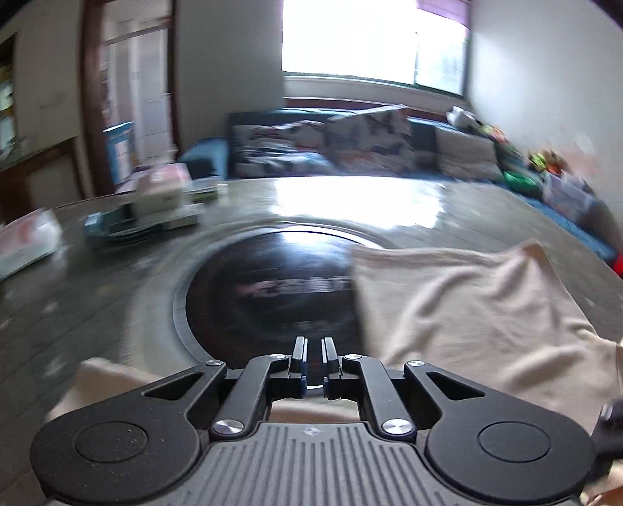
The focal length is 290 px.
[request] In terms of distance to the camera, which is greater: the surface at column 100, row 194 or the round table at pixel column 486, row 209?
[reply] Probably the surface at column 100, row 194.
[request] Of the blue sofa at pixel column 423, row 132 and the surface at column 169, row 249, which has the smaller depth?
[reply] Pretty sure it's the surface at column 169, row 249.
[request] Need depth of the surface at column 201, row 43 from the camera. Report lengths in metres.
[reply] 1.402 metres from the camera.
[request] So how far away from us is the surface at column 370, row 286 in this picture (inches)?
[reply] Maybe 10.7 inches.
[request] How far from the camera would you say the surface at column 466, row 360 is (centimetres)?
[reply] Depth: 19.7 centimetres.
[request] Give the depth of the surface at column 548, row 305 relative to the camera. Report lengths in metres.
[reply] It's roughly 0.240 metres from the lens.
